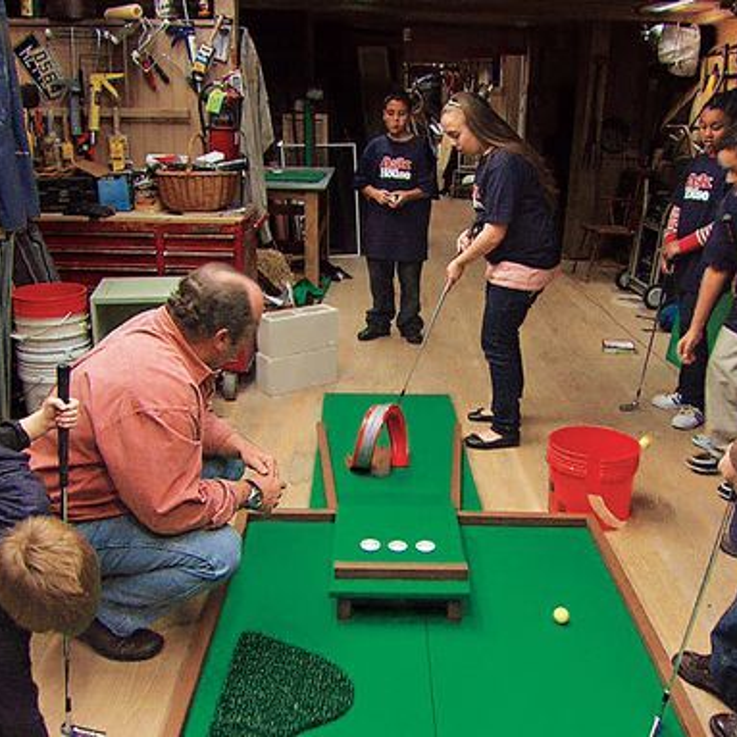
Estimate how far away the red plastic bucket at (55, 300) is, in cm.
358.2
